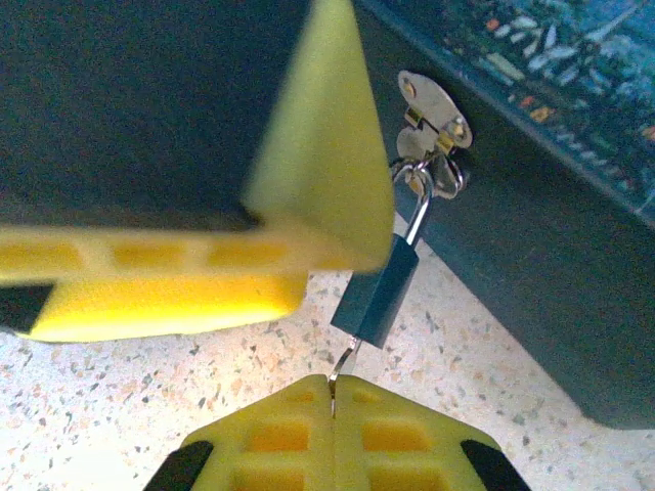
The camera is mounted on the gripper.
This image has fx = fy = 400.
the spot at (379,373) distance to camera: 126 mm.
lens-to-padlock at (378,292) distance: 94 mm.
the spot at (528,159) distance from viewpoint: 72 mm.
